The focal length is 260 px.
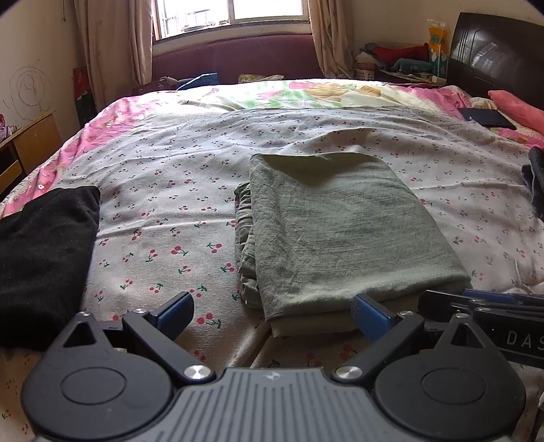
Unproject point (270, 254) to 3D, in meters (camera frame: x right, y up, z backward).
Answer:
(-0.001, -0.025, -0.188)

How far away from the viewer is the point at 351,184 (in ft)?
0.93

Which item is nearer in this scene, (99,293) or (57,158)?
(99,293)

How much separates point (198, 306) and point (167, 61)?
2.25 meters

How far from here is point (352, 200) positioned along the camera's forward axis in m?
0.26

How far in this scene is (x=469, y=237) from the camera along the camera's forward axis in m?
0.23

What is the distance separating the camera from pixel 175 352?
6.6 cm

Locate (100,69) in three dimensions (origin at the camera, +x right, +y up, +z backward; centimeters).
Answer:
(-148.0, 134.1, -158.2)

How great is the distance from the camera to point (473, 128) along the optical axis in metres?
0.51

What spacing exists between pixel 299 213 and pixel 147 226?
174mm

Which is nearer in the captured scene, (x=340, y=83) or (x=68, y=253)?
(x=68, y=253)

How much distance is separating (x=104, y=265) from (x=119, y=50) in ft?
7.49

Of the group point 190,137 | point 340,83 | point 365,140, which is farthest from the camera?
point 340,83

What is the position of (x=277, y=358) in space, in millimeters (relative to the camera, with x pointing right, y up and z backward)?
(4, -98, -167)

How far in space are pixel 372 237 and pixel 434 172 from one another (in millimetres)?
247

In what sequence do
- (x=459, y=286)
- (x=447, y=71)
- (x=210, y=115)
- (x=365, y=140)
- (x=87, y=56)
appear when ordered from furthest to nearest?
1. (x=87, y=56)
2. (x=447, y=71)
3. (x=210, y=115)
4. (x=365, y=140)
5. (x=459, y=286)

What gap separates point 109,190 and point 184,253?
8.62 inches

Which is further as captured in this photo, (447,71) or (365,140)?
(447,71)

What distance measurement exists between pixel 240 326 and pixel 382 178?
9.18 inches

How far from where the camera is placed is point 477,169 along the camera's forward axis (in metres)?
0.35

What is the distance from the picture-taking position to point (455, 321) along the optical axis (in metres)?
0.07

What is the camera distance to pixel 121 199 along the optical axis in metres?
0.33

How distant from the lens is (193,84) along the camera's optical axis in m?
1.59
